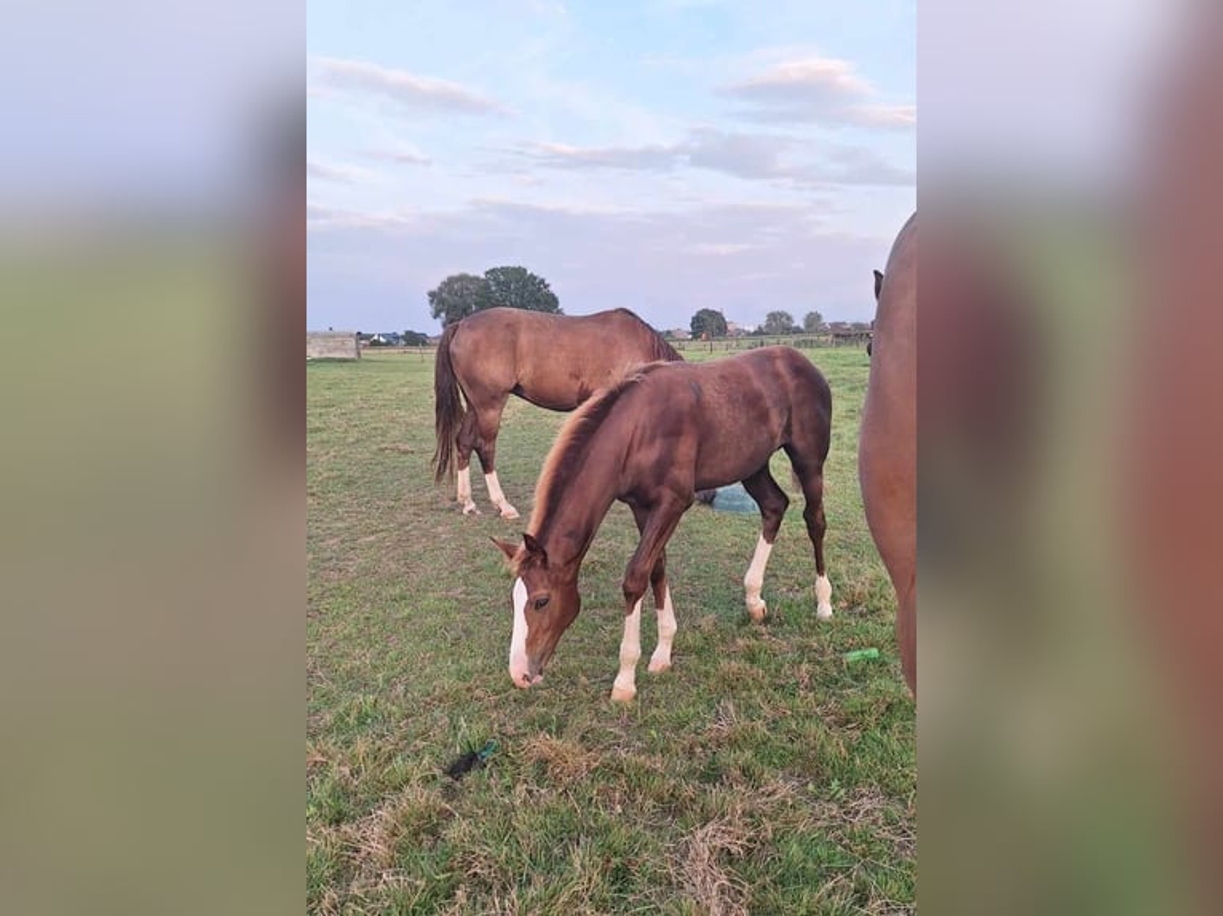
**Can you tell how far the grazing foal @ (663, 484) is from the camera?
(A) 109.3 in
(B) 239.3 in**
(A) 109.3 in

